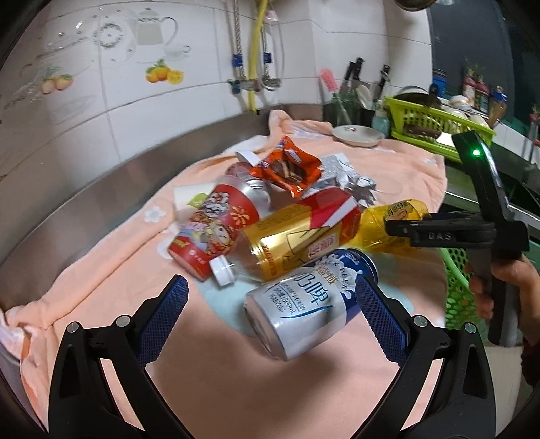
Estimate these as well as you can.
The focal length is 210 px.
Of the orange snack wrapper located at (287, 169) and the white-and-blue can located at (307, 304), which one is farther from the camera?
I think the orange snack wrapper.

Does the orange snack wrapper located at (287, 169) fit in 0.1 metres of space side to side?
yes

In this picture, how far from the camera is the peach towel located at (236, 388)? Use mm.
The camera is 132 millimetres from the peach towel located at (236, 388).

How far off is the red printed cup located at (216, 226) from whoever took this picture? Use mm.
The red printed cup located at (216, 226) sits about 221 millimetres away.

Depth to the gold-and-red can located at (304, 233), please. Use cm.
Around 20.7 centimetres.

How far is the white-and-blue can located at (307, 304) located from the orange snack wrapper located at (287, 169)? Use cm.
It's about 19.2 centimetres.

